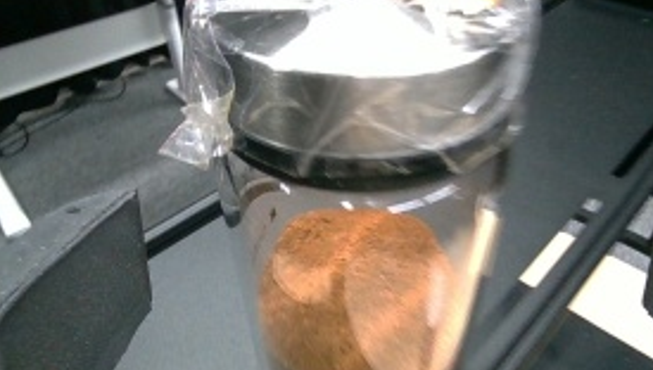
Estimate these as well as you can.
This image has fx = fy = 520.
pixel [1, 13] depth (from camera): 166 centimeters
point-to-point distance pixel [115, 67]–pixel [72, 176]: 63 centimeters
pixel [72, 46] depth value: 177 centimeters
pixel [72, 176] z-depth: 173 centimeters
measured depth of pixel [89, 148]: 185 centimeters
